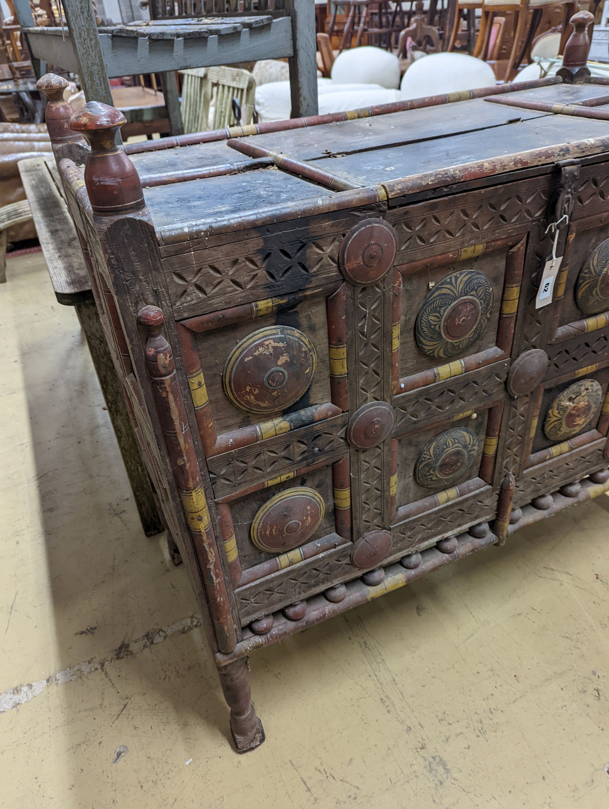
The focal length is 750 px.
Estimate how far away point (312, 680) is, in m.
1.135
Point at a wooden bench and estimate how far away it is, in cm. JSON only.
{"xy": [87, 316], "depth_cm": 126.2}
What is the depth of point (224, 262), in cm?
78.0
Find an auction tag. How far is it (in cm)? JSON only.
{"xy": [547, 282], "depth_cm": 96.2}
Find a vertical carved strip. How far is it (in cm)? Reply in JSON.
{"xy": [186, 471], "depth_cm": 84.6}
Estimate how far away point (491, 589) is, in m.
1.239
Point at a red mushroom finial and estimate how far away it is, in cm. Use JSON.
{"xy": [107, 161], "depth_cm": 72.6}
